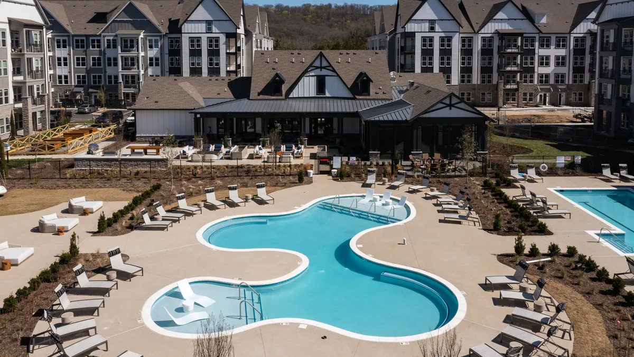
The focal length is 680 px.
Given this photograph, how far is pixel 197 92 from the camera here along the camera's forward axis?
57750 millimetres

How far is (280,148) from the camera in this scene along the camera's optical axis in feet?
158

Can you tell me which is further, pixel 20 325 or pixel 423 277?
pixel 423 277

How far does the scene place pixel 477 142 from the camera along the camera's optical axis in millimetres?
46500

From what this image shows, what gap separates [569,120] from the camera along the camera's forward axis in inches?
2800

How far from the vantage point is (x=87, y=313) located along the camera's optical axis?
67.2 ft

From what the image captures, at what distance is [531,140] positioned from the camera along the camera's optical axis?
185 feet

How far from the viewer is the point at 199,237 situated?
28.4m

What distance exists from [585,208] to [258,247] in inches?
685

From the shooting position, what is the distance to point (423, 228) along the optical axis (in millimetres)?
29750

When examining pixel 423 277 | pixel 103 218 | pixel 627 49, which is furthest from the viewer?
pixel 627 49

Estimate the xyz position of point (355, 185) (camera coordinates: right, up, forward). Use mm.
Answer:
(2239, -396, 39031)

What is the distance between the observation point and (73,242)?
26.0m

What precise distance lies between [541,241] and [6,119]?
150 feet

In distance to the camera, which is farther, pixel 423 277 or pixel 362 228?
pixel 362 228

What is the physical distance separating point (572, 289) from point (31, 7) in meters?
54.8

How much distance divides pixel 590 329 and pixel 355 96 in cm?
3761

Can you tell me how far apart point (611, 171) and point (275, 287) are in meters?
27.9

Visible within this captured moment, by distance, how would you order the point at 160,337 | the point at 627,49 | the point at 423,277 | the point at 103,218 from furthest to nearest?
the point at 627,49, the point at 103,218, the point at 423,277, the point at 160,337

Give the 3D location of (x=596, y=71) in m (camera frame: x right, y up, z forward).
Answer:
(25.64, 9.83, 62.06)

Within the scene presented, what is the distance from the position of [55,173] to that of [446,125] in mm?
25577

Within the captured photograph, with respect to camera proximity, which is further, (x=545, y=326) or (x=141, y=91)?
(x=141, y=91)

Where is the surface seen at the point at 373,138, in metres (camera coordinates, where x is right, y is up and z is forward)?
(3.92, 2.77, 46.69)
